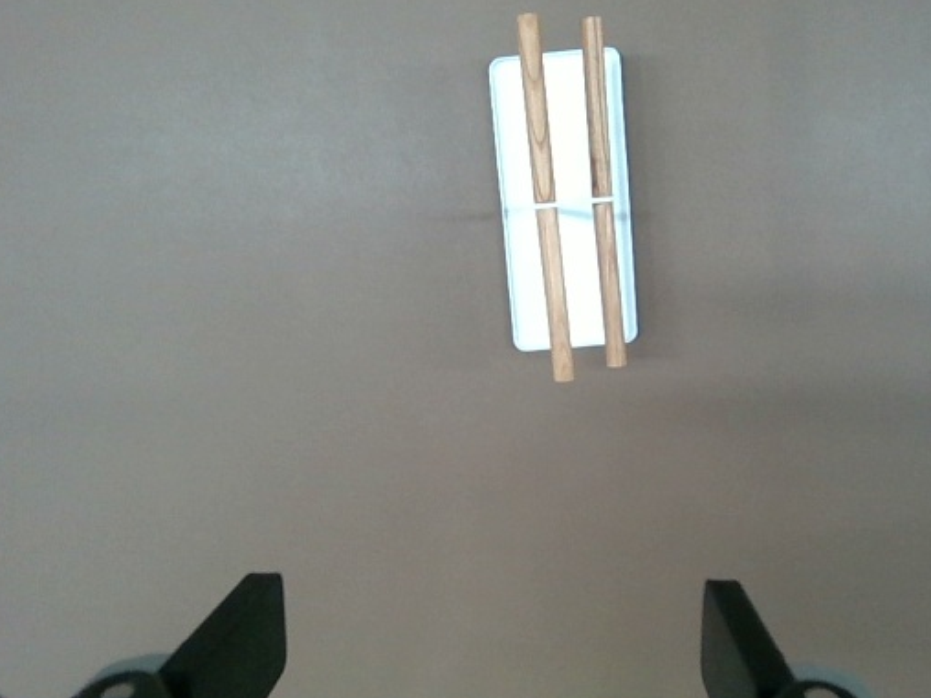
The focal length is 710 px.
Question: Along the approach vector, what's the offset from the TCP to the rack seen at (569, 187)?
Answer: 0.407 m

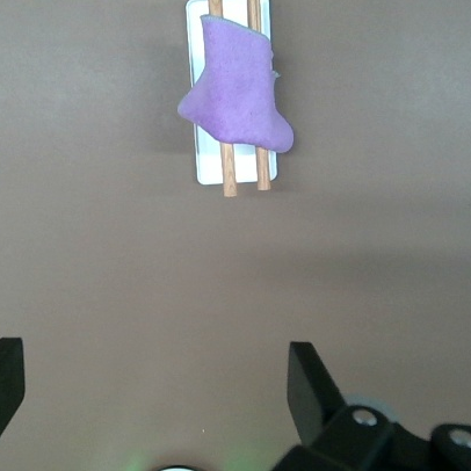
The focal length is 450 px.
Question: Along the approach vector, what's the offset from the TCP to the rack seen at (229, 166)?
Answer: 0.325 m

